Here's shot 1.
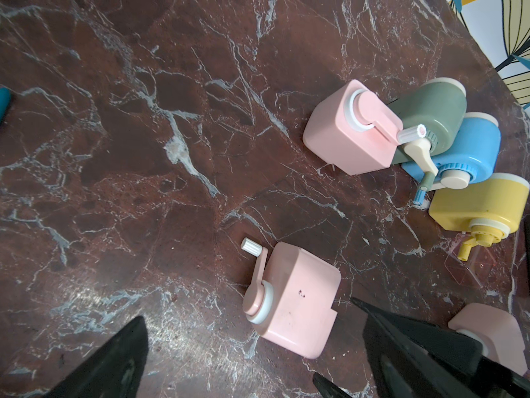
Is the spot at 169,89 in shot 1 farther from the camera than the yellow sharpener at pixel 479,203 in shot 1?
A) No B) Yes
A
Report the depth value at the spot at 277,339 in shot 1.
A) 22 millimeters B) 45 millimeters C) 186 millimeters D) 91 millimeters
C
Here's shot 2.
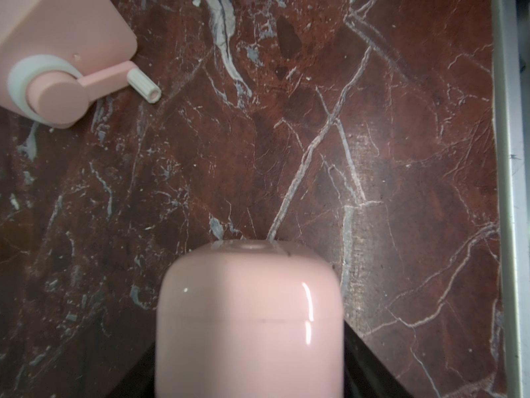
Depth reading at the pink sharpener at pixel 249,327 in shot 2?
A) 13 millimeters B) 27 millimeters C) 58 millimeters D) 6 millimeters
C
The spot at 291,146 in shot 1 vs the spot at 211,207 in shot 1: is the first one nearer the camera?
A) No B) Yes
A
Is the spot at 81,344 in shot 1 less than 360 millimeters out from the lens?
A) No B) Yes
B
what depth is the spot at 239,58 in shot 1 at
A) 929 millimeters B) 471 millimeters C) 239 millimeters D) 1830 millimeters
C
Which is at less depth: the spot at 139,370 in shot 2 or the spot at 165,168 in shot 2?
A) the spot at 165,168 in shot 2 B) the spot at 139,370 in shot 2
B
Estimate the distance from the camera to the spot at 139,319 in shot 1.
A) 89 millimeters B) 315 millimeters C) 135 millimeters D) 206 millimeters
A
